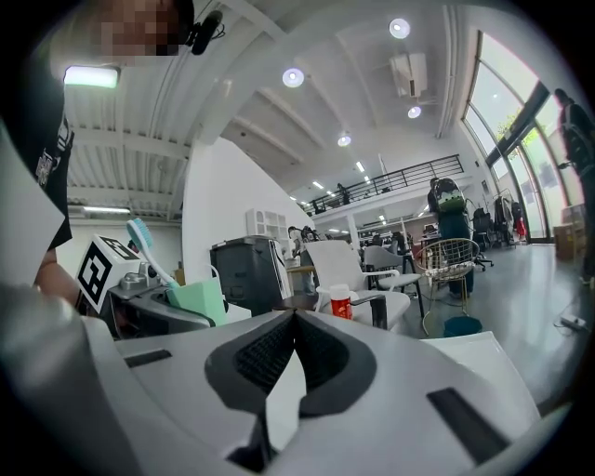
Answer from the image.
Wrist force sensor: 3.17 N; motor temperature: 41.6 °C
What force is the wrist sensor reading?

The wrist force sensor reads 3.17 N.

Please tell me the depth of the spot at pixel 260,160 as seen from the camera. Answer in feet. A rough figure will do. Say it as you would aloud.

eighteen feet

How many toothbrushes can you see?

There is one toothbrush.

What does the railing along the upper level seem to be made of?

Dark-painted metal

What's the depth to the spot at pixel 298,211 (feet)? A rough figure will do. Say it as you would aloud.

fourteen feet

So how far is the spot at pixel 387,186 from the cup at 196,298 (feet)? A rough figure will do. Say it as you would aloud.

twenty-two feet

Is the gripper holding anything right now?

No, the gripper doesn't appear to be holding anything.

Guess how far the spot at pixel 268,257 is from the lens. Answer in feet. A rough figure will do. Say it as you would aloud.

four feet

